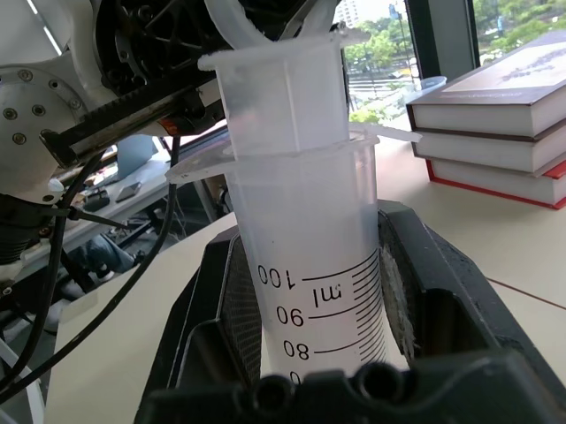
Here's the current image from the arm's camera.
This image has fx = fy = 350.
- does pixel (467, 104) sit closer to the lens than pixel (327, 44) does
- Nope.
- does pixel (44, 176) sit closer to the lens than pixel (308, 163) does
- Nope.
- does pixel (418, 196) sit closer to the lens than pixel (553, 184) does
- Nope.
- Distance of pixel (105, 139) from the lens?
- I'd estimate 9.4 centimeters.
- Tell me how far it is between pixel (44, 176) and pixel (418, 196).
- I get 40.9 centimeters.
